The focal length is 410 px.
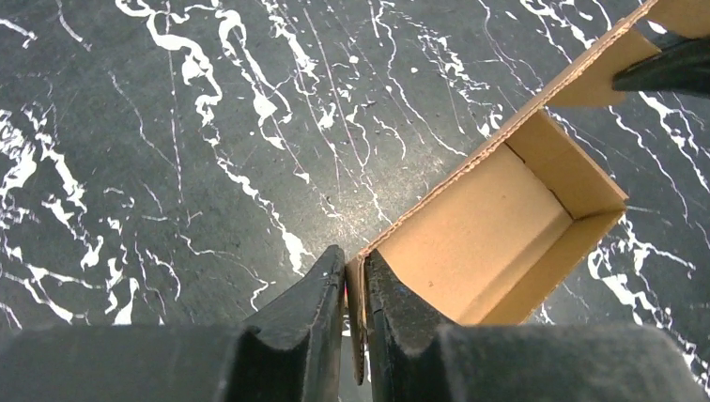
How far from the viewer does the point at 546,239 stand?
0.304 m

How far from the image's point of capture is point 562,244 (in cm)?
29.7

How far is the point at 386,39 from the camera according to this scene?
32.8cm

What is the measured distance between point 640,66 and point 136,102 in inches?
12.64

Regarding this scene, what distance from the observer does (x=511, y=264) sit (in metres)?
0.297

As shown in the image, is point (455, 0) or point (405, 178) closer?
point (405, 178)

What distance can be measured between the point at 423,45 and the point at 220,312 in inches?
10.07

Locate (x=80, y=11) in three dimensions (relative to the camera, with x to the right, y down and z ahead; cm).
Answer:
(-20.8, -14.3, 30.9)

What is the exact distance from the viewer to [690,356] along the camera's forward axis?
30.2 cm

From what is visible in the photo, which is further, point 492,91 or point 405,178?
point 492,91

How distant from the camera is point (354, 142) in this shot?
1.013ft

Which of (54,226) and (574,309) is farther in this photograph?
(574,309)

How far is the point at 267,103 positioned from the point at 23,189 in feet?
0.582

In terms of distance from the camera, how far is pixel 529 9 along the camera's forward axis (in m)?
0.346

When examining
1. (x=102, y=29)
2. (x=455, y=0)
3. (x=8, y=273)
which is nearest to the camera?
(x=8, y=273)

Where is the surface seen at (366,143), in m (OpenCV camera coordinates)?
(0.009, -0.044, 0.310)

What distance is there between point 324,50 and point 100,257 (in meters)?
0.222

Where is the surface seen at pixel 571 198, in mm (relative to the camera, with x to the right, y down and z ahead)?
(163, -2, 302)

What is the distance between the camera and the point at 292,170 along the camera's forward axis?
300mm

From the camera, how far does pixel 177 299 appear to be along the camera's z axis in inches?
10.86

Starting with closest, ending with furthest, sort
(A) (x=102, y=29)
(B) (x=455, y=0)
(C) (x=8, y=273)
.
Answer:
1. (C) (x=8, y=273)
2. (A) (x=102, y=29)
3. (B) (x=455, y=0)

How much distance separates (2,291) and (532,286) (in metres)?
0.357

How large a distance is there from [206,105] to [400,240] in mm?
175
